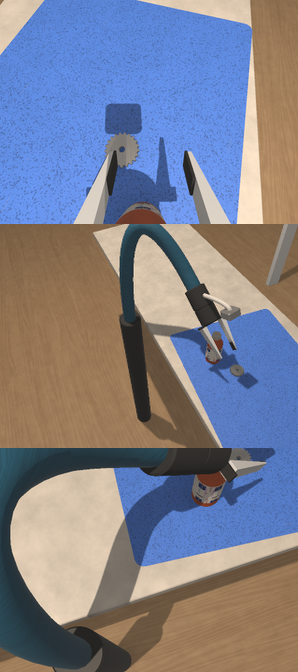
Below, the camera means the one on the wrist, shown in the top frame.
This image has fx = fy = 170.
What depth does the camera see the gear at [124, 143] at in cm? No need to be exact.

Somewhere near 25 centimeters.

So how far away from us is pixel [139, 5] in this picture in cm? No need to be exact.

Roughly 38 centimeters from the viewpoint.

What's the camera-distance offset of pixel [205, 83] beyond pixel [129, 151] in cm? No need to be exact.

It's 6 centimeters farther away.

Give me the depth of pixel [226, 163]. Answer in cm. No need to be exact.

25 centimeters from the camera.

